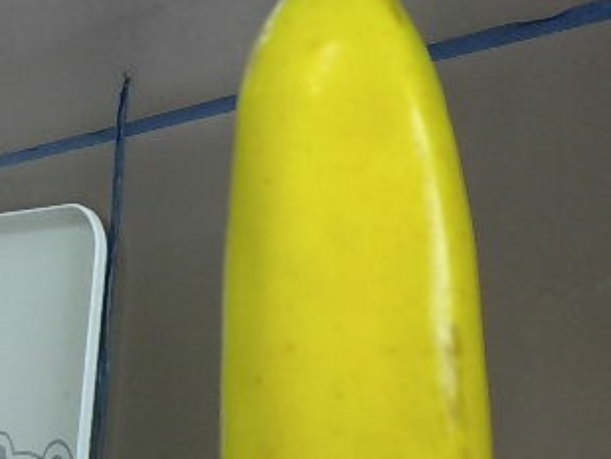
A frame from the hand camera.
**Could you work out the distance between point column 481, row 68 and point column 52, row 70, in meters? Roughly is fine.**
approximately 0.36 meters

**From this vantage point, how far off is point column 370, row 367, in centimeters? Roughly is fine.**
approximately 12 centimeters

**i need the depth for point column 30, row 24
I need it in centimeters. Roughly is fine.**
approximately 71 centimeters

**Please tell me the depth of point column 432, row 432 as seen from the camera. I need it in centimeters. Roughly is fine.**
approximately 12 centimeters

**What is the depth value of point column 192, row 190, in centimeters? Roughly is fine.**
approximately 56 centimeters

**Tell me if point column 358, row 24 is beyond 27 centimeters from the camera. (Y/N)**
N

